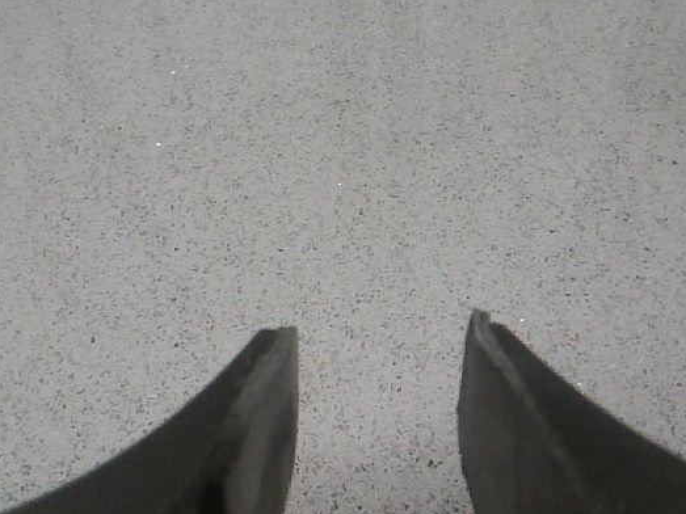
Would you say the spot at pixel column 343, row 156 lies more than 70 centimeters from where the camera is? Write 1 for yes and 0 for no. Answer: 0
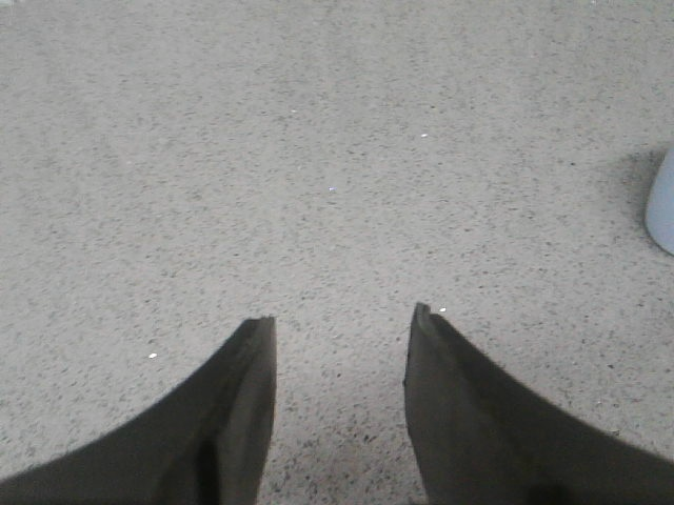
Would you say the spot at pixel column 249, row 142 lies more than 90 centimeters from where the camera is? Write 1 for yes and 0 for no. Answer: 0
